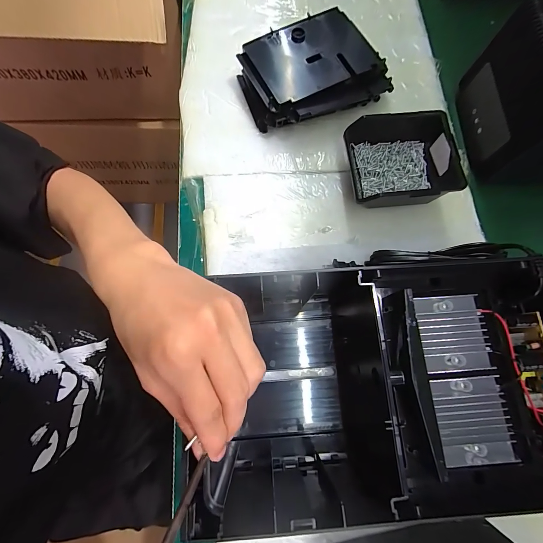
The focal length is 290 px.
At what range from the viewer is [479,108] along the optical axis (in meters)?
0.437

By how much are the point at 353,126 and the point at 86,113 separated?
2.451 ft

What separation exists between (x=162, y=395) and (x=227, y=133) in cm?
39.8

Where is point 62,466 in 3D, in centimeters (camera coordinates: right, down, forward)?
(-19.5, 18.2, 26.8)

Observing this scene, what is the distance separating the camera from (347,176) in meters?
0.430

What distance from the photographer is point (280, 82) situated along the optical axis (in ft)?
1.353

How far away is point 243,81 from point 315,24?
0.431 ft

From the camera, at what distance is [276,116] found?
0.410 m

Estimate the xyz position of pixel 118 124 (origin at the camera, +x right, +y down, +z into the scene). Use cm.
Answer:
(-43.2, -41.4, 81.0)

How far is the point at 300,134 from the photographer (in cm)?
44.5

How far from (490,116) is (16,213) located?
0.604m

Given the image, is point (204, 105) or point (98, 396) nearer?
point (98, 396)

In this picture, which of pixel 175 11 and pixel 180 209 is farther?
pixel 175 11

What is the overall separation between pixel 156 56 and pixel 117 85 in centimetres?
13.8

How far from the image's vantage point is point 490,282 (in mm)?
278

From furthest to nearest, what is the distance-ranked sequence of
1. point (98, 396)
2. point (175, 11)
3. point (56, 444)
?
point (175, 11) > point (98, 396) > point (56, 444)

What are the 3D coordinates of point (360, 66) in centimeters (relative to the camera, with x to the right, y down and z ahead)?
(12.8, -29.5, 41.2)

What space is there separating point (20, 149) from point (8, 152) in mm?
13

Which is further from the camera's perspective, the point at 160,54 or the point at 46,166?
the point at 160,54

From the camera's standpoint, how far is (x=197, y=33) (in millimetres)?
497

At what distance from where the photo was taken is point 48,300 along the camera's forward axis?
0.858 ft

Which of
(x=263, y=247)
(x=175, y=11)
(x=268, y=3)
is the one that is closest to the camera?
(x=263, y=247)

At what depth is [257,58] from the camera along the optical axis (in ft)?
1.377
